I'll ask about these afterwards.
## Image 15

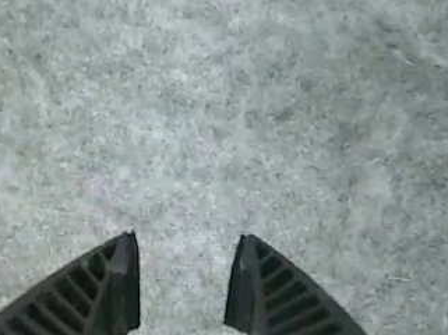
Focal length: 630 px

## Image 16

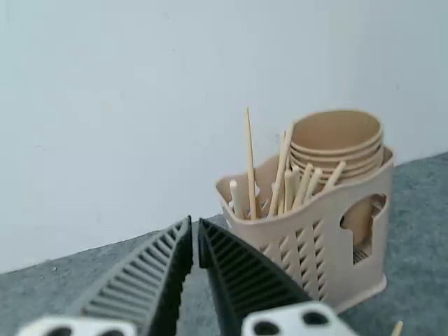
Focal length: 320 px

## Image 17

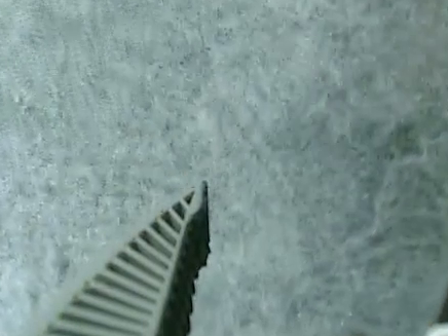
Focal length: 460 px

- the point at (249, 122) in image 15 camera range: 20.5cm
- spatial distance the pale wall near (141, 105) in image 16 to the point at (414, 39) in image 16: 36.0cm
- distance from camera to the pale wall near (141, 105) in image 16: 41.1cm
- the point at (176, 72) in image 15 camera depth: 20.7cm
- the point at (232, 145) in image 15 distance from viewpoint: 20.5cm
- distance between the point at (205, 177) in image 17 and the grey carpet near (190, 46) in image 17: 5.9cm
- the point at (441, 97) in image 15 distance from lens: 20.0cm
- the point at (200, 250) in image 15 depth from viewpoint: 20.5cm
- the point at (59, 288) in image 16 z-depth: 40.5cm
